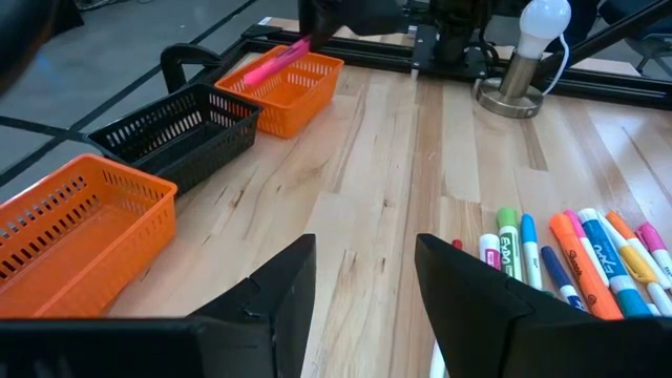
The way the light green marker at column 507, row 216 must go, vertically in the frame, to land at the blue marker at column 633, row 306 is down.
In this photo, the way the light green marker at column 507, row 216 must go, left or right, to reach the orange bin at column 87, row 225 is left.
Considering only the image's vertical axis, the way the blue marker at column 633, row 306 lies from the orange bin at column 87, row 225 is down.
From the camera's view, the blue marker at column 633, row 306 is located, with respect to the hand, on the right.
